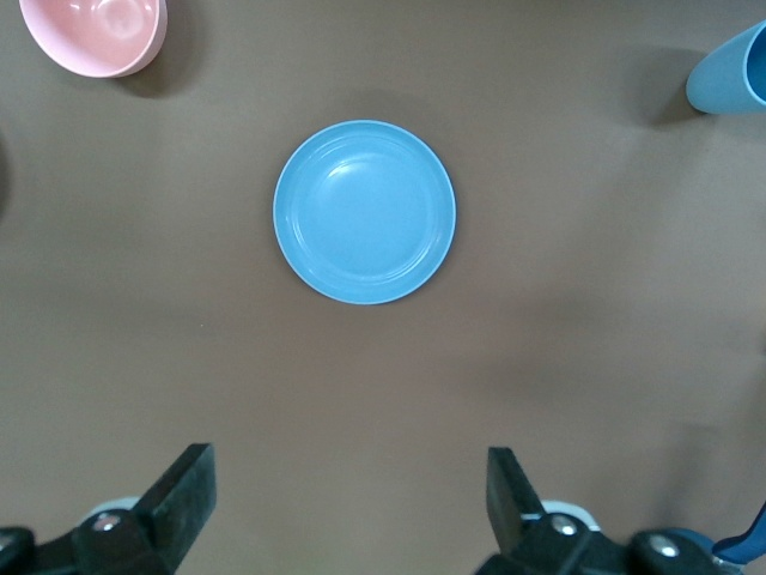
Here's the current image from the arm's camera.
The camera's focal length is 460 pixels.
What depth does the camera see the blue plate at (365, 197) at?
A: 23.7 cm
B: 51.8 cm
B
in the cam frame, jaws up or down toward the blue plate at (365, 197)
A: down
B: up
B
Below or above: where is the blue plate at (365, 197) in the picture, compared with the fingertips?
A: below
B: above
B
